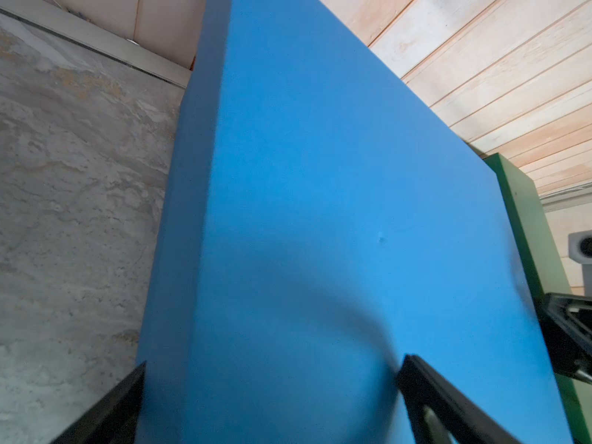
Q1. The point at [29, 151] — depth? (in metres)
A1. 0.136

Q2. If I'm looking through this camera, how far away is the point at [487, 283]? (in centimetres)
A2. 17.7

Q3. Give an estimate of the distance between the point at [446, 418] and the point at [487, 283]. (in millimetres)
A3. 137

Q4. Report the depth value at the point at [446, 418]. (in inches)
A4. 2.9

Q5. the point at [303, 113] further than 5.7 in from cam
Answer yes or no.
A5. No.

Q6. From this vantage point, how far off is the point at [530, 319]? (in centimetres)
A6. 21.5

